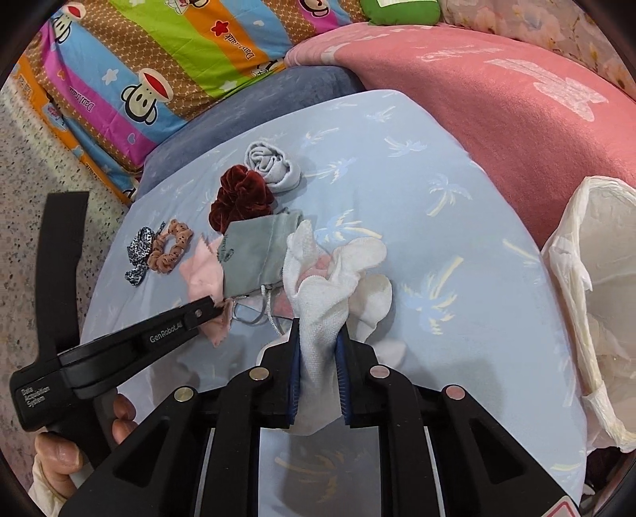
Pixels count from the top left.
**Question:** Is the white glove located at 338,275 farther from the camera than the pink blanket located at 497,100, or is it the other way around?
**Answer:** the pink blanket

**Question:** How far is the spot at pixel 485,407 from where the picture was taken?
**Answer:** 3.9 inches

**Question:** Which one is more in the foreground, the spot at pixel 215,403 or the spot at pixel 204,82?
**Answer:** the spot at pixel 215,403

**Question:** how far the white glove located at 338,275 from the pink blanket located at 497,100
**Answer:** 13.6 inches

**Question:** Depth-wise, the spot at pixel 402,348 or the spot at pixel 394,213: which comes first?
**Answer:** the spot at pixel 402,348

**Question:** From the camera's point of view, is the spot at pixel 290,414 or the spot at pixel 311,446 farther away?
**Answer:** the spot at pixel 311,446

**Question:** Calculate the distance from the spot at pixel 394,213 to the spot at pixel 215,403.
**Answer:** 6.9 inches

